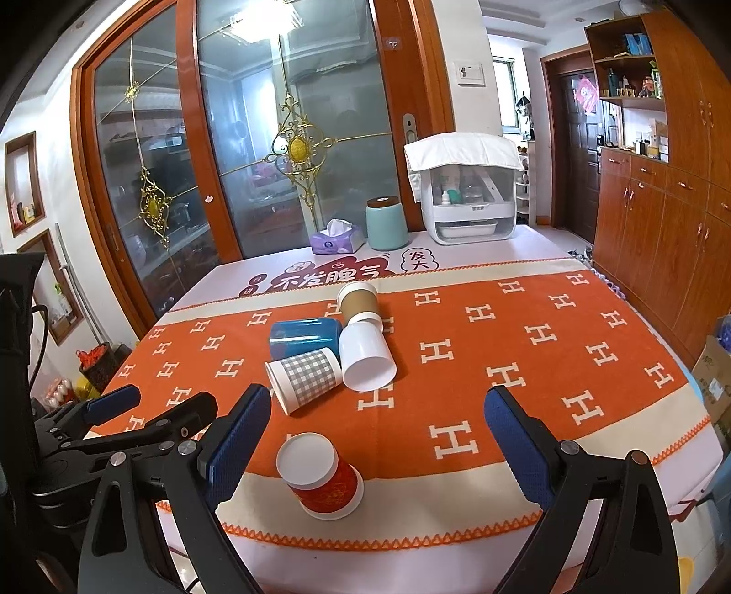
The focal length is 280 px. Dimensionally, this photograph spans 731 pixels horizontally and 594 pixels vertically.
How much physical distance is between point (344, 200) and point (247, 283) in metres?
0.418

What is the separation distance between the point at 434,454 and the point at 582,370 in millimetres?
244

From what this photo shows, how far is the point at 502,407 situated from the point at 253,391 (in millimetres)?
100

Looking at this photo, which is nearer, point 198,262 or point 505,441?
point 505,441

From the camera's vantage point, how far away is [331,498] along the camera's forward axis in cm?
20.7

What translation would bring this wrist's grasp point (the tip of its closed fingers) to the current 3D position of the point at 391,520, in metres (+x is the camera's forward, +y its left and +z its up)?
(0.086, -0.012, -0.162)

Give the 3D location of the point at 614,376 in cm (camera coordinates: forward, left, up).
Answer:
(28.7, -34.2, -9.2)

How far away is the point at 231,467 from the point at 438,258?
66.4 centimetres

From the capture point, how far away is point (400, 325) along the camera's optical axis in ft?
1.549

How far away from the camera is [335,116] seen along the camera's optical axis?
2.342 feet

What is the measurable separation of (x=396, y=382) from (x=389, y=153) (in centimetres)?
72.7

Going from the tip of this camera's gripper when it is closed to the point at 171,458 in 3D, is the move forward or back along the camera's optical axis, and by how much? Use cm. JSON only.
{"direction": "back", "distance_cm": 6.9}

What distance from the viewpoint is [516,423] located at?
0.086m

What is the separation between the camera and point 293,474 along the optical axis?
0.647 ft

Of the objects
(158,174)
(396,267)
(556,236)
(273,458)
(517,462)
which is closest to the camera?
(517,462)

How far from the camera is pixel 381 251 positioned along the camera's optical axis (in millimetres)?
773

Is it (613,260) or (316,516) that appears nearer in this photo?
(316,516)

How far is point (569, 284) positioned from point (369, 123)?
0.723 meters

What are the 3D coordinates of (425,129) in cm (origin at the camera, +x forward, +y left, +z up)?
(71.9, -14.8, 56.1)

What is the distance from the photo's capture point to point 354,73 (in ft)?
2.087

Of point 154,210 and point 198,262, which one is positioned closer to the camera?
point 154,210

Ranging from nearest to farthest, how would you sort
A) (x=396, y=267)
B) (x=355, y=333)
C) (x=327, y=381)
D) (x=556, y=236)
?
(x=327, y=381) < (x=355, y=333) < (x=396, y=267) < (x=556, y=236)

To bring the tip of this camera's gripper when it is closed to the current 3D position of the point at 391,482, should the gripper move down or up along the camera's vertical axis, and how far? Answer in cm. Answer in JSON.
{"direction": "down", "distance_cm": 13.8}

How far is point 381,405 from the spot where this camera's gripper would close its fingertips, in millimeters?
225

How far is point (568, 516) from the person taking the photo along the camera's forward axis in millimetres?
43

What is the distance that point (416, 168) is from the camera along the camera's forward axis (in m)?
0.601

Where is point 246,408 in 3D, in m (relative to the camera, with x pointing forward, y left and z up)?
(0.093, 0.049, -0.036)
